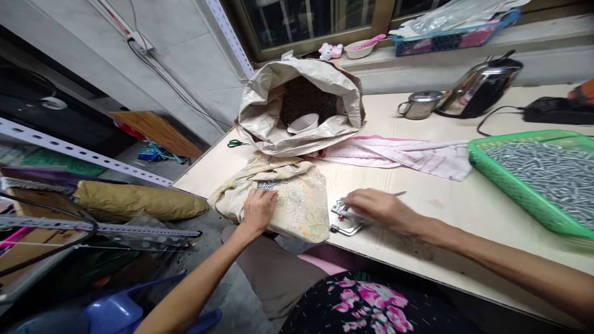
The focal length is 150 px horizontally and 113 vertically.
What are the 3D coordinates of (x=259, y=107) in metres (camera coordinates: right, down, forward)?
(-0.120, -0.247, 0.460)

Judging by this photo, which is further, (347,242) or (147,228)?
(147,228)

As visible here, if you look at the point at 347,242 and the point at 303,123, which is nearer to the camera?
the point at 347,242

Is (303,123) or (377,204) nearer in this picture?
(377,204)

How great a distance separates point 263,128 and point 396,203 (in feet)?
1.30

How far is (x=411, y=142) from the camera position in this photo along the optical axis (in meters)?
0.45

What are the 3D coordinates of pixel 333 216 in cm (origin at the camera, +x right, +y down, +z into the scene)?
(8.8, 16.2, 38.4)

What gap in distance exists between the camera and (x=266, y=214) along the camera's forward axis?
328mm

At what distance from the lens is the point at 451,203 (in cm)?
36.3

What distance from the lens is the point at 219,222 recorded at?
1211mm

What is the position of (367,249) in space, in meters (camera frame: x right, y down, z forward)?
(0.144, 0.227, 0.327)

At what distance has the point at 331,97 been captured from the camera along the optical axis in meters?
0.59

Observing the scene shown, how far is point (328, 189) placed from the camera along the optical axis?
0.43m

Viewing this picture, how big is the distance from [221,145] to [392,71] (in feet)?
2.64

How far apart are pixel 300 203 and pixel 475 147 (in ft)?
1.47

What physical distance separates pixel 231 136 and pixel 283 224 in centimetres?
56.0

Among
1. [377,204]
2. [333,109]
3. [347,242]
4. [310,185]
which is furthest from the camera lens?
[333,109]

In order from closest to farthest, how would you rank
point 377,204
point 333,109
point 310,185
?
point 377,204 → point 310,185 → point 333,109

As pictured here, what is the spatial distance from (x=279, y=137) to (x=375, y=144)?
0.29m

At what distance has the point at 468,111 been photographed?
0.49 meters

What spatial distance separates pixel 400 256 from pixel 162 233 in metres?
1.24

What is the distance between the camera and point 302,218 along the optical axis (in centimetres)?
39.0

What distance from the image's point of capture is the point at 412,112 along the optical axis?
21.07 inches
